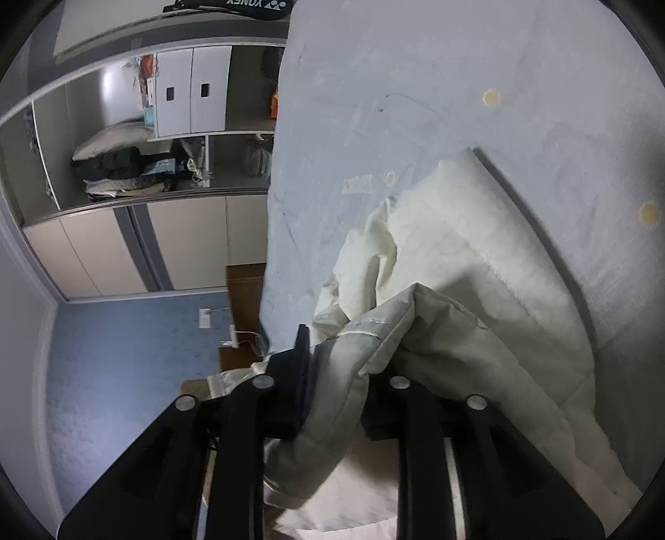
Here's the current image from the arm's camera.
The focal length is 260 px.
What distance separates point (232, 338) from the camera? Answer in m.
about 1.65 meters

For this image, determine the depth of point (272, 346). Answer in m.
about 1.33 meters

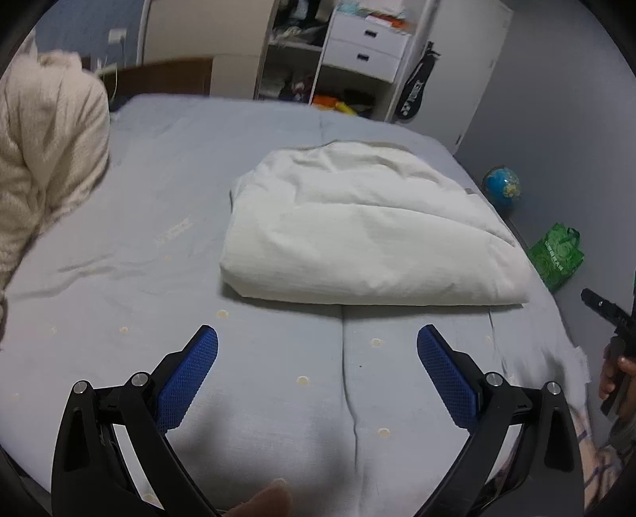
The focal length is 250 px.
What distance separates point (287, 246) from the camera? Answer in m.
about 0.25 meters

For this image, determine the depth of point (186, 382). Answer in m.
about 0.07 meters

